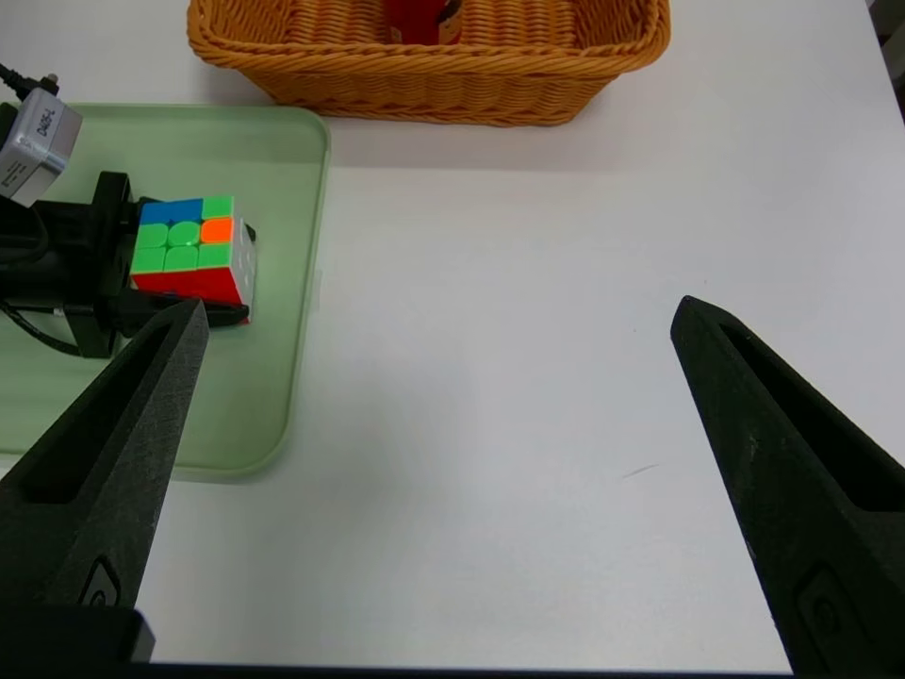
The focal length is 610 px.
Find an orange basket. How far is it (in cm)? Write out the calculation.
Position in the image: (541, 53)
Opposite edges: (208, 63), (650, 63)
Apparent span = 650 - 208 = 442 px
Actual span: about 26.4 cm
Depth = focal length * actual span / apparent span = 610 * 26.4 / 442 = 36.4 cm
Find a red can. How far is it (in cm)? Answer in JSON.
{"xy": [428, 31], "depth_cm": 42.9}
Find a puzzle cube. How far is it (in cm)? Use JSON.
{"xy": [193, 256], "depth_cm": 34.7}
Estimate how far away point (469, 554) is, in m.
0.331
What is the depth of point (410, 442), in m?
0.357
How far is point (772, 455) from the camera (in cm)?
8.1
